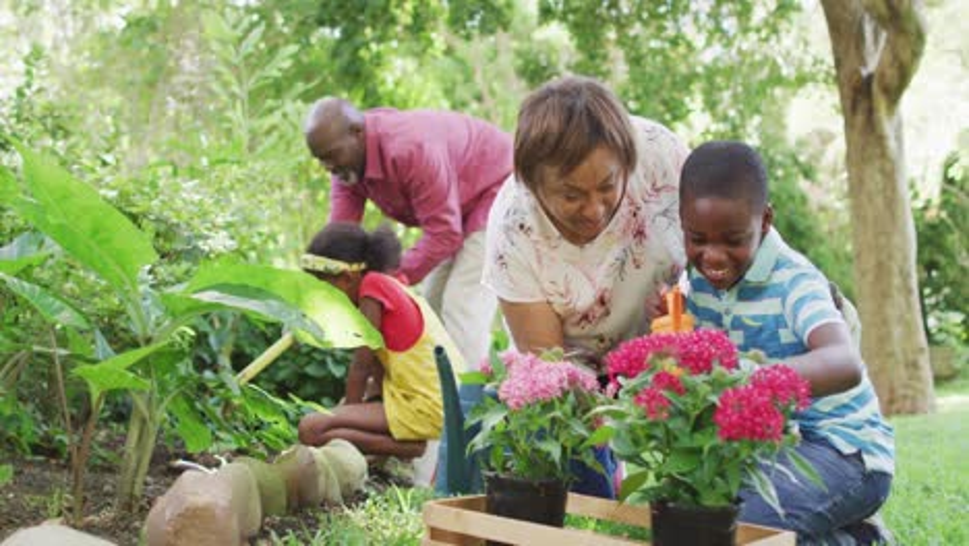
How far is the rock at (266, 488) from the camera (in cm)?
328.2
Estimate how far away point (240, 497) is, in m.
2.994
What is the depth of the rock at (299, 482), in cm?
343.8
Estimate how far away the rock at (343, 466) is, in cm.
394.3
